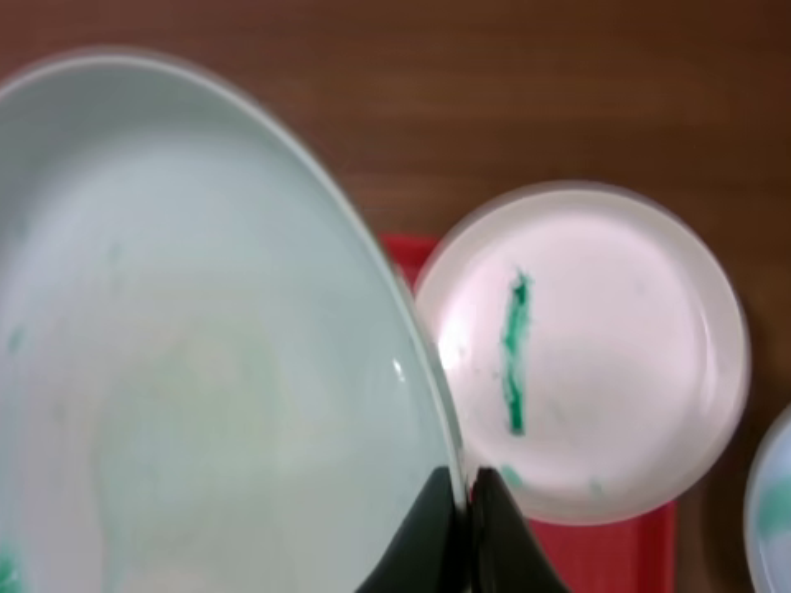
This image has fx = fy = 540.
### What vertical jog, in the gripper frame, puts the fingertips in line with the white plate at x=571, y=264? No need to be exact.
Down by 5 cm

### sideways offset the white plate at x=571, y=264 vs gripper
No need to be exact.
Right by 6 cm

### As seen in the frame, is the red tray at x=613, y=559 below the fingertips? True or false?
True

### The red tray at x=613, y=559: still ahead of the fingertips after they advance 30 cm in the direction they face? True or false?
False

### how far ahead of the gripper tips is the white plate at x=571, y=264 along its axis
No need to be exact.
23 cm

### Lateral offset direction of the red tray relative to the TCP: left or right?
Right

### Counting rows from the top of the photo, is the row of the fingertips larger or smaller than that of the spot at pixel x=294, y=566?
Smaller

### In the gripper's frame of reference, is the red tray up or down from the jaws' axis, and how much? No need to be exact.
Down by 18 cm

